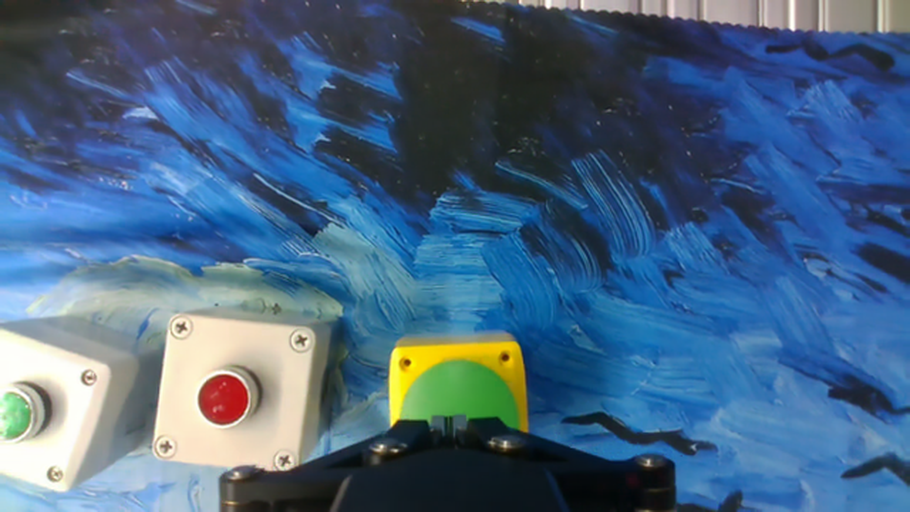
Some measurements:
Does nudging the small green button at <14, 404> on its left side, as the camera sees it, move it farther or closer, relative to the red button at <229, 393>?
closer
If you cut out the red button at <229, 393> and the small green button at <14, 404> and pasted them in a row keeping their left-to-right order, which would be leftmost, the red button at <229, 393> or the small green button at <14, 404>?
the small green button
